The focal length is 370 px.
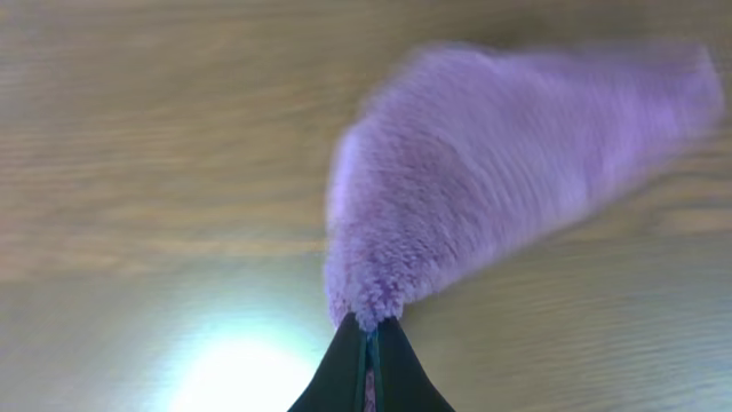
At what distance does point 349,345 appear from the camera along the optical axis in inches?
3.01

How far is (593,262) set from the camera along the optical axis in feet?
0.902

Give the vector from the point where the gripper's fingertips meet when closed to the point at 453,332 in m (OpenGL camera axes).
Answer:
(0.068, -0.061, -0.184)

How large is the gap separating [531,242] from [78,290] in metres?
0.358

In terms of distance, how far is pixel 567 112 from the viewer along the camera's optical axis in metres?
0.278

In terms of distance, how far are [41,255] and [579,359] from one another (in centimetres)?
42.8

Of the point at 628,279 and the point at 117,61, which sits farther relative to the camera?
the point at 117,61

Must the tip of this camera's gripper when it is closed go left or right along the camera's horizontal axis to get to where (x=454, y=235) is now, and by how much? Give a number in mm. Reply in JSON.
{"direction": "right", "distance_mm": 70}

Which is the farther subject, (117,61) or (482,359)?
(117,61)

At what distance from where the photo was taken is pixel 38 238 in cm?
29.9

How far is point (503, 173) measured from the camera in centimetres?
27.9

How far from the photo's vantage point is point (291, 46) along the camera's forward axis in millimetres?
295

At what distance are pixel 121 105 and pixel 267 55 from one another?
0.126 m

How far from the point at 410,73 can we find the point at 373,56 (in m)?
0.032

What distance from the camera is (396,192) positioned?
284 millimetres

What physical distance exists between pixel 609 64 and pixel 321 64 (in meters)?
0.220

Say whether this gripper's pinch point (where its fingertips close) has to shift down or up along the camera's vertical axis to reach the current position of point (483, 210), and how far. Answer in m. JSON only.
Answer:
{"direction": "up", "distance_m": 0.031}

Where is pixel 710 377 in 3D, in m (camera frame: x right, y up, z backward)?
(0.252, -0.125, -0.267)

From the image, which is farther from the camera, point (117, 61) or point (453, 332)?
point (117, 61)

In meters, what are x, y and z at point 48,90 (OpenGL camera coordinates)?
(-0.260, 0.094, -0.304)

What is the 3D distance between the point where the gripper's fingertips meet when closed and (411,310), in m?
0.196

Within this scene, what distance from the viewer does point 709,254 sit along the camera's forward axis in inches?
10.66

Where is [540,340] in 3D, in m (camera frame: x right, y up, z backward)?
(0.132, -0.101, -0.275)

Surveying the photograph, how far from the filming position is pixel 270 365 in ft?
0.935

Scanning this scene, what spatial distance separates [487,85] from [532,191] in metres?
0.087
